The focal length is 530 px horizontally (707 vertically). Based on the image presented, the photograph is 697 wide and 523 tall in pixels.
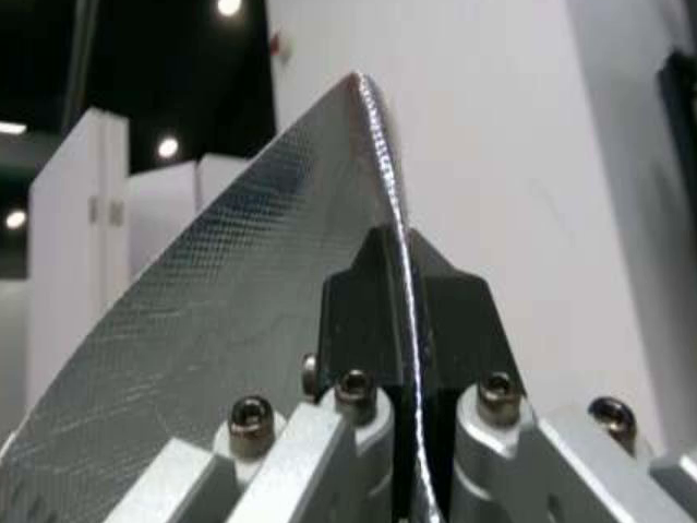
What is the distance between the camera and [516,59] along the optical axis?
1.11 m

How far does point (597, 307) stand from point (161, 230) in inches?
42.11

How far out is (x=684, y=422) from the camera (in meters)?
0.87

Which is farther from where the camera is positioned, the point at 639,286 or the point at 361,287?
the point at 639,286

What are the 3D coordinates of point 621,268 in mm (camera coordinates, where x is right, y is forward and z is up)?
(472, 914, -8)

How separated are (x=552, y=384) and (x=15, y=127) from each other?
413.9 centimetres

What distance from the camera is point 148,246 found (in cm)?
142.2

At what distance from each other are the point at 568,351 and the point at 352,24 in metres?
1.03

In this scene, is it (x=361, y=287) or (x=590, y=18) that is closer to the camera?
(x=361, y=287)

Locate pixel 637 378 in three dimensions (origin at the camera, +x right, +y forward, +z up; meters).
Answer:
(0.485, 0.888, -0.147)

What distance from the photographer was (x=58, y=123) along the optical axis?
159.31 inches

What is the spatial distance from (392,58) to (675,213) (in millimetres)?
779

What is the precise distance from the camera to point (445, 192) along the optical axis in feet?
4.24

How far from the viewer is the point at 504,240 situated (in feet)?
3.73

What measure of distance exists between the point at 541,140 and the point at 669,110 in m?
0.22

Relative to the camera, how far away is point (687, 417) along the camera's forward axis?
0.87 m

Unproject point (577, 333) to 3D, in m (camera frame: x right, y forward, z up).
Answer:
(0.426, 0.986, -0.100)

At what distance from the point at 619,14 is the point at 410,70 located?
1.677ft

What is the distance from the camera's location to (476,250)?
47.49 inches

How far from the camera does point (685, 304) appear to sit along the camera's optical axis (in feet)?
3.10
